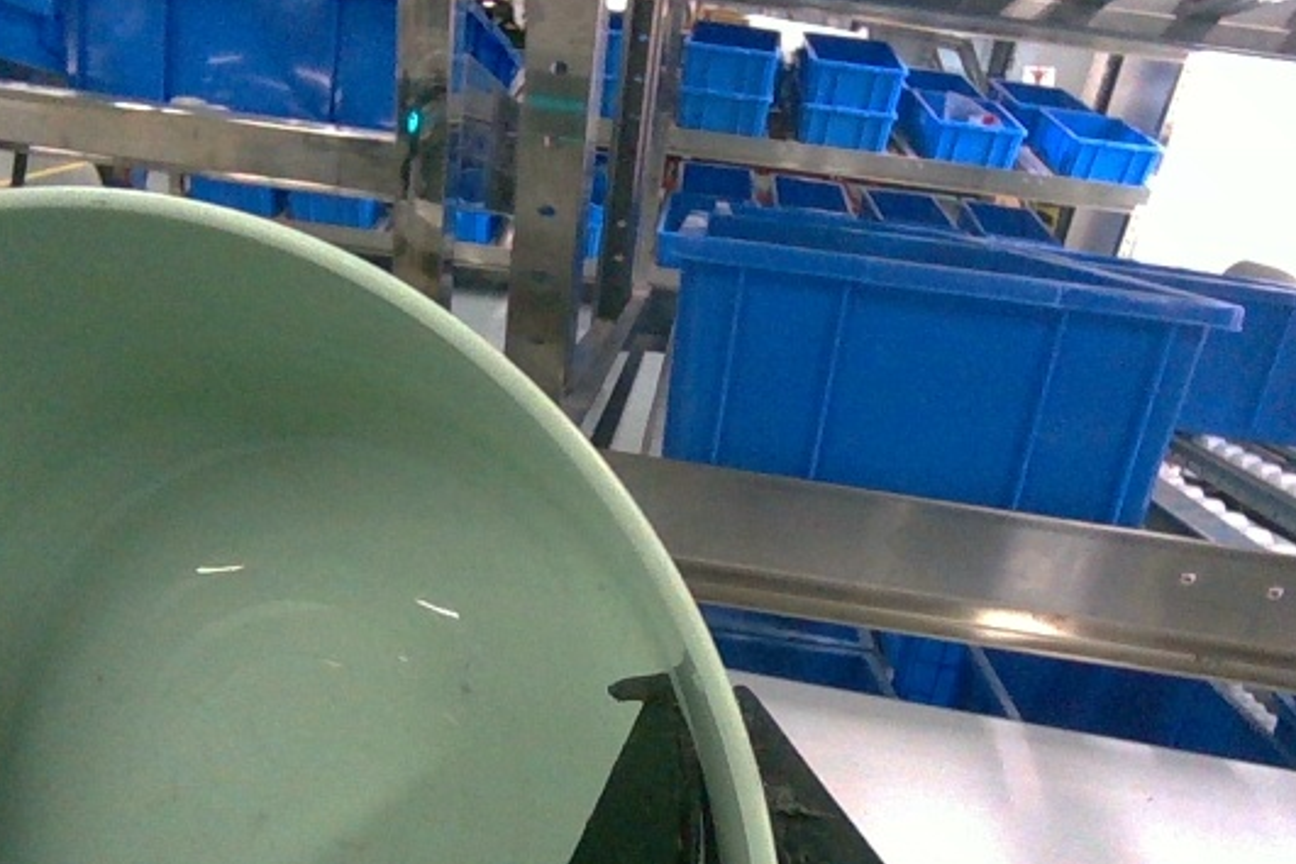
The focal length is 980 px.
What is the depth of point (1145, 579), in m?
0.638
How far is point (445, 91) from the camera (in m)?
0.658
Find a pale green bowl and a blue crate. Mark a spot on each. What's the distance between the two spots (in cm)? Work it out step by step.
Pale green bowl: at (233, 604), depth ≈ 11.8 cm
Blue crate: at (992, 374), depth ≈ 58.6 cm
Gap across the image ≈ 28.9 cm
Depth gap = 58.6 - 11.8 = 46.8 cm
Distance = √(gap across the image² + depth gap²) = √(28.9² + 46.8²) = 55.0 cm
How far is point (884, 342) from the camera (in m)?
0.591
